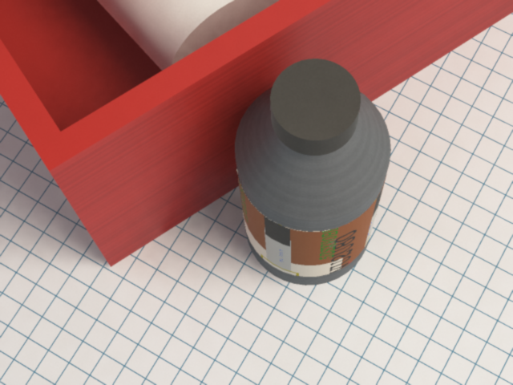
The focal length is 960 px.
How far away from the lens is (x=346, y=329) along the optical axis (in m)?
0.425

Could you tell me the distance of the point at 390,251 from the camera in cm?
43.7

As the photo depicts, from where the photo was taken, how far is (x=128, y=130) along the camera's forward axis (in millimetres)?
336

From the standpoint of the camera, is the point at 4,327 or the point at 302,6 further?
the point at 4,327

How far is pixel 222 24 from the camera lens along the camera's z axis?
40.6cm

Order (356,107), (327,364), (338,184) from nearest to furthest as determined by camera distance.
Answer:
(356,107) → (338,184) → (327,364)

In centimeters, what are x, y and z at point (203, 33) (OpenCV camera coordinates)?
(-2.2, -6.7, 40.3)

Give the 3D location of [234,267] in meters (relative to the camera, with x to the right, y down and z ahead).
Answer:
(-0.010, 0.034, 0.436)

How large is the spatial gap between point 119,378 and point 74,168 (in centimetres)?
12.4

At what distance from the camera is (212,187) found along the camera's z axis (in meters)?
0.430

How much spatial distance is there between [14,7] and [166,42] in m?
0.119

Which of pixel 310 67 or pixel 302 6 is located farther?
pixel 302 6

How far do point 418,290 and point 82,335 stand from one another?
0.498 ft

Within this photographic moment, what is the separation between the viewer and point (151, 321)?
1.408ft

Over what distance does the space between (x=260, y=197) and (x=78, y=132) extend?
0.225ft

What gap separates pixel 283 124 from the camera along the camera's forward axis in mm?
315

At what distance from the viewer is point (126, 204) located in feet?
1.275

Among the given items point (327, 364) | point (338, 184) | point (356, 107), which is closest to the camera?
point (356, 107)

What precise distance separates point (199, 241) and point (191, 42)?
0.094 metres

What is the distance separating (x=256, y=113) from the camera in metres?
0.349

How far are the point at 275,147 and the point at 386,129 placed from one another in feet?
0.158

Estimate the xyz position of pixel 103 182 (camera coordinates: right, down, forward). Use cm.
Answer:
(-5.7, -0.4, 35.8)

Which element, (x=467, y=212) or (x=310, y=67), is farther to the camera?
(x=467, y=212)
